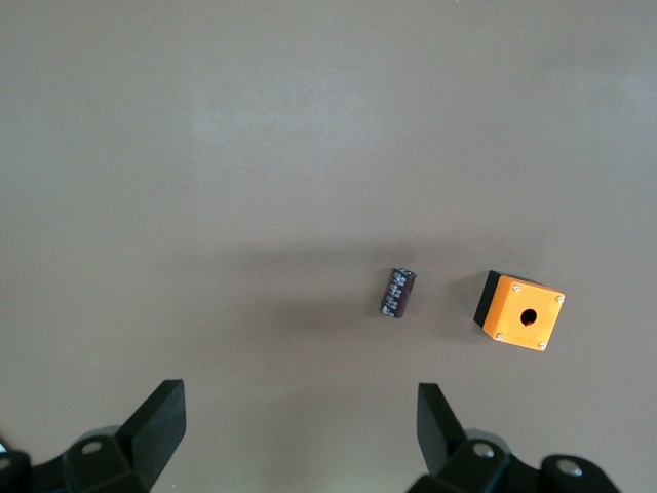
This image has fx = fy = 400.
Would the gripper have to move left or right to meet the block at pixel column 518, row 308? right
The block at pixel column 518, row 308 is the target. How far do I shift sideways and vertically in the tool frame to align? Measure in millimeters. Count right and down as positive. [248, 54]
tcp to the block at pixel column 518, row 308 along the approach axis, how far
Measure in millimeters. 322
